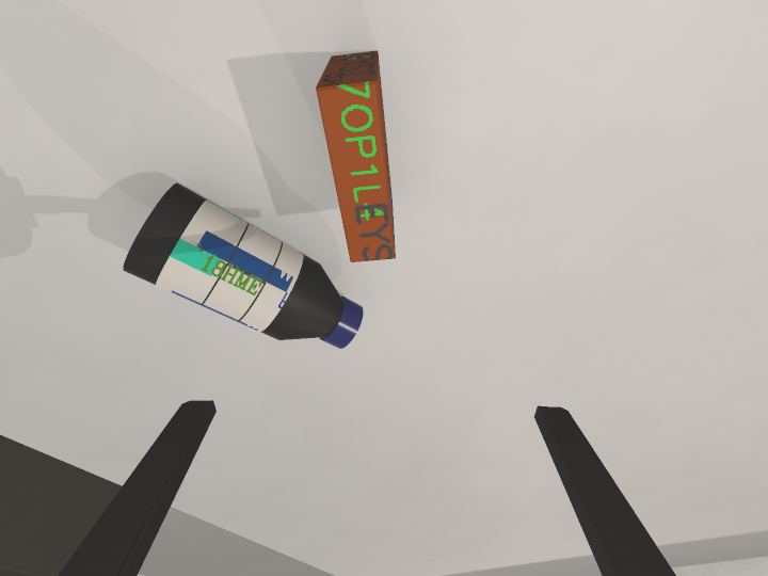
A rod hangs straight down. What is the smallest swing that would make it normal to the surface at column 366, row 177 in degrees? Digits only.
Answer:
0
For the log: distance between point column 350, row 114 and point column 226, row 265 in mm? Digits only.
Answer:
97
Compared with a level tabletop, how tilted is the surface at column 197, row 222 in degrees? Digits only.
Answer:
69
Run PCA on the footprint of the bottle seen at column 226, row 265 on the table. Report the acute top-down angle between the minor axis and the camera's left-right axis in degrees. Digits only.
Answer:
51
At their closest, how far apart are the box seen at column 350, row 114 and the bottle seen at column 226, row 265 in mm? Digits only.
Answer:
36
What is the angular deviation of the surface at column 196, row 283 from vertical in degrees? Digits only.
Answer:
83
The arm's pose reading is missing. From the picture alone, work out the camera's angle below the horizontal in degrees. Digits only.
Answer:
49
